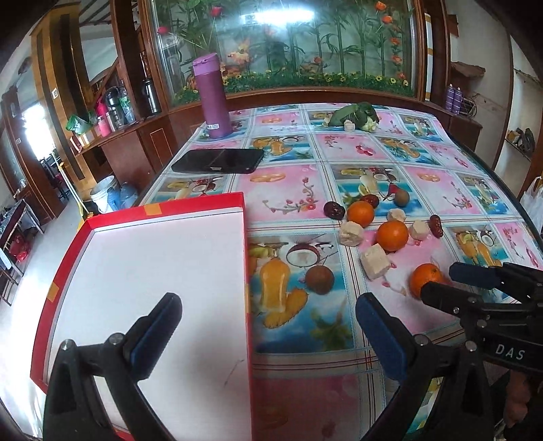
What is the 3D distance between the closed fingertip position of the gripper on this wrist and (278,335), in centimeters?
5.3

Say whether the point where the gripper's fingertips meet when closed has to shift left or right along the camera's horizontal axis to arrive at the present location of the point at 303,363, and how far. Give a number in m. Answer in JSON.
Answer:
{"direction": "right", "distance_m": 0.027}

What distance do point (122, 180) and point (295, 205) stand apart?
1708mm

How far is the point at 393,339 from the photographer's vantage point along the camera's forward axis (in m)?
0.065

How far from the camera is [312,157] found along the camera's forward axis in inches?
13.41

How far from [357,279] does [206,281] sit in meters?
0.142

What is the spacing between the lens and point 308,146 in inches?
14.84

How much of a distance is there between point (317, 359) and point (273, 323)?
48 millimetres

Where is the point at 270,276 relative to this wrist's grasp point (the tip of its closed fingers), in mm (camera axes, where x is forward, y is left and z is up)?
(63, -3, -5)

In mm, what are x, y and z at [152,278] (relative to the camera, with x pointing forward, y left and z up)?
(191, 121, -47)

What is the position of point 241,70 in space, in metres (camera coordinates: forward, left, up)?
(1.003, 0.169, 1.026)

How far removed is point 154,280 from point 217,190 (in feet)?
0.545

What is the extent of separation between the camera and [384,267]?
162 millimetres

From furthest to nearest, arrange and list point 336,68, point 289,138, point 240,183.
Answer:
point 336,68
point 289,138
point 240,183

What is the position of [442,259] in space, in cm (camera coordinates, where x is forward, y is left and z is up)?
(17.4, -19.7, -2.9)

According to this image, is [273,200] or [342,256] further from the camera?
[273,200]

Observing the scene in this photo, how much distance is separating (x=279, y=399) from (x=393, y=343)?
3.99 inches

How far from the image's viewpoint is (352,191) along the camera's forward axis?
26.8 cm

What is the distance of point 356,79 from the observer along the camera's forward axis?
0.988m

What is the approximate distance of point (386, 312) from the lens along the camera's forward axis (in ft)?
0.271

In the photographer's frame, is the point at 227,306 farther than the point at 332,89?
No

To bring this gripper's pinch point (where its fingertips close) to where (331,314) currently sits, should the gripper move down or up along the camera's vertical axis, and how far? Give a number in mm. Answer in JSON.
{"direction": "down", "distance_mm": 33}

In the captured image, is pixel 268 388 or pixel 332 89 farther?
pixel 332 89

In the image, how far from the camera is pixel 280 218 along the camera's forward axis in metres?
0.247

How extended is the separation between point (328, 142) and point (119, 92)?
1724mm

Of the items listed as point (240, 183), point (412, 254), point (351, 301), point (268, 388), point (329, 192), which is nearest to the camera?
point (268, 388)

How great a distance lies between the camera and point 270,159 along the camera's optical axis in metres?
0.351
